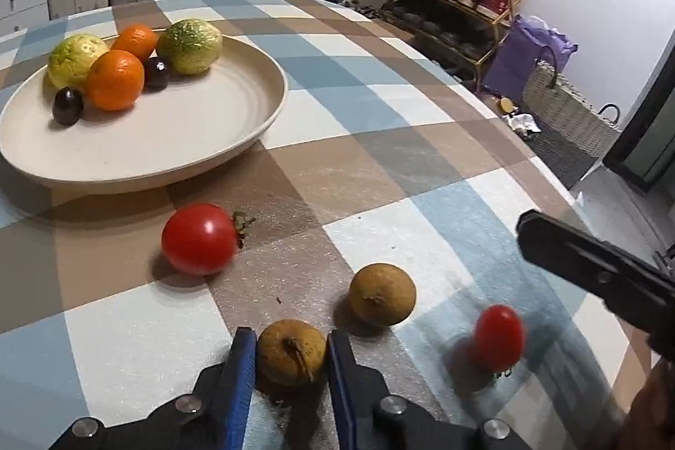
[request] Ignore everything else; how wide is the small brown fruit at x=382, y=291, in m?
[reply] Just about 0.028 m.
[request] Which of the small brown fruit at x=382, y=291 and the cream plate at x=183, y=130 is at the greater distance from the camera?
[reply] the cream plate
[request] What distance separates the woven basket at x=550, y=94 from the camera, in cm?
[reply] I'd say 71.4 cm.
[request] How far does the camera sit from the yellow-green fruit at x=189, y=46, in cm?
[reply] That's 21.0 cm.
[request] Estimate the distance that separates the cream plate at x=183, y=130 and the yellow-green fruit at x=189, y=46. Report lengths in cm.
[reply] approx 7.2 cm
